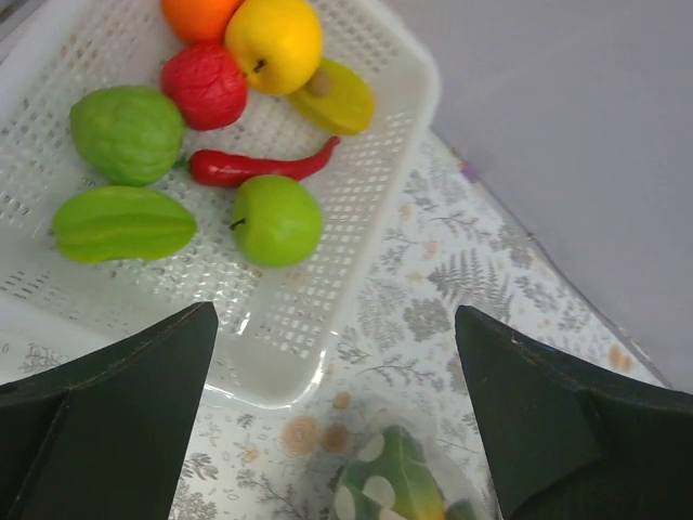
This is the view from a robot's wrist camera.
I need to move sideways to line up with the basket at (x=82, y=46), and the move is seventeen centimetres left.
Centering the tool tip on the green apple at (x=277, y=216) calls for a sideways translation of five centimetres left.
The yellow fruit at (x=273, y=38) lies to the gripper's left.
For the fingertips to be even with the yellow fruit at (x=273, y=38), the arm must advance twenty-six centimetres.
